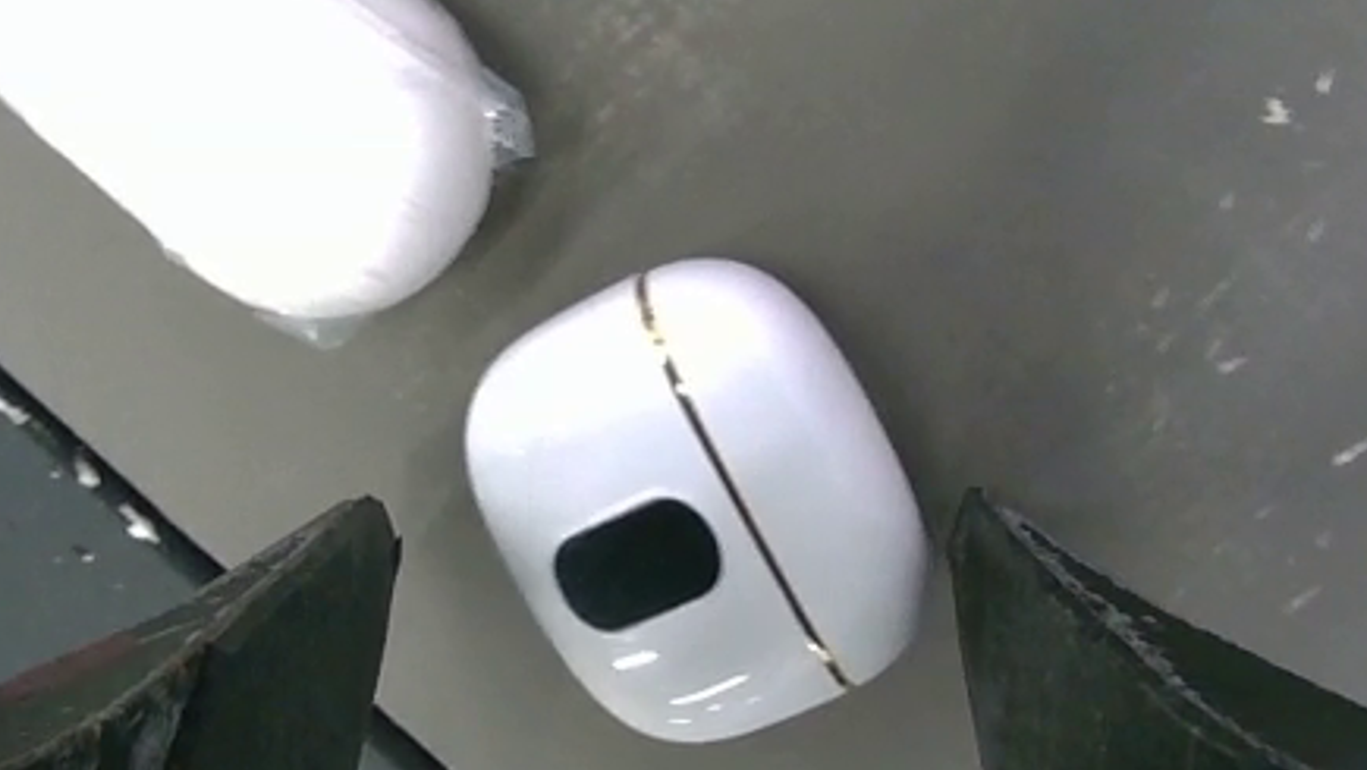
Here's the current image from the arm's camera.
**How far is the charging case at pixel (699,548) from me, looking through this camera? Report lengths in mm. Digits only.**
133

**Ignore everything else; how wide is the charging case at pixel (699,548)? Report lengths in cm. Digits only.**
4.4

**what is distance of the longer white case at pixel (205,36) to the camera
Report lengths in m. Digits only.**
0.127

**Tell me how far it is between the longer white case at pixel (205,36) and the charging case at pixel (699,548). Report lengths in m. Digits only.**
0.074

